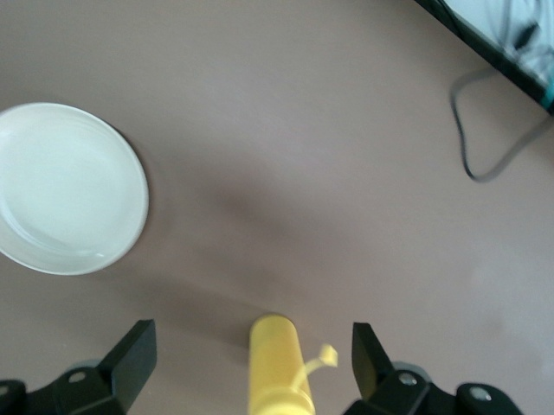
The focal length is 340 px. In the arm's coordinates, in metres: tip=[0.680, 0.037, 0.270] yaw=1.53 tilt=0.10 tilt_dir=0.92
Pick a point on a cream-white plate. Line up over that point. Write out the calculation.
Cream-white plate: pixel (74, 188)
Where the gripper would land: (252, 220)
Error right in the image: about -0.213 m
Error up in the image: about 0.046 m
Image right, in the arm's axes = (cos(yaw), sin(yaw)) = (cos(1.53), sin(1.53)) = (0.041, 0.999)
Image up, in the arm's axes = (-sin(yaw), cos(yaw)) = (-0.999, 0.041)
Move = error right * image right + error up * image up = -0.213 * (0.041, 0.999) + 0.046 * (-0.999, 0.041) = (-0.055, -0.211) m
Target = tip + move = (0.680, 0.037) + (-0.055, -0.211) = (0.625, -0.174) m
Distance to move = sqrt((-0.055)^2 + (-0.211)^2) = 0.218 m
Lined up before the move (within 0.02 m)? 0.218 >= 0.02, so no
